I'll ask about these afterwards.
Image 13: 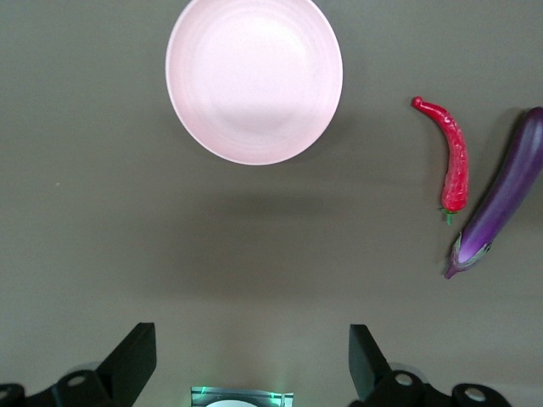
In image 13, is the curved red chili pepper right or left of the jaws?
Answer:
right
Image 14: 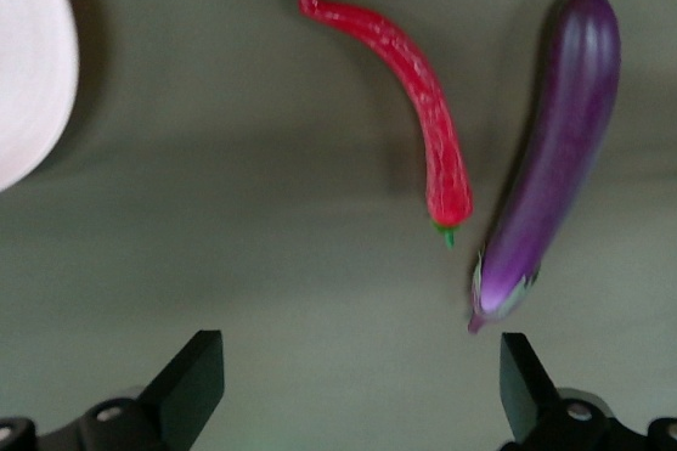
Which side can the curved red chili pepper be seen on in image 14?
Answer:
right
